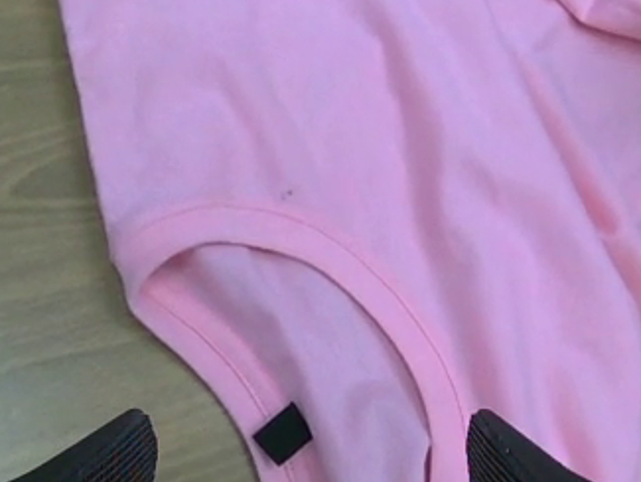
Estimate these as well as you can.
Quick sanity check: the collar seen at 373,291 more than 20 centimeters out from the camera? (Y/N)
Y
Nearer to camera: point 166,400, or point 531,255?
point 166,400
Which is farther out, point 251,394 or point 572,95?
point 572,95
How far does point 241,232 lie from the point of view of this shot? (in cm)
30 centimeters
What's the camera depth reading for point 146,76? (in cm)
32 centimeters
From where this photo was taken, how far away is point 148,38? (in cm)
32 centimeters
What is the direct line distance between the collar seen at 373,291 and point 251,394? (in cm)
7 centimeters
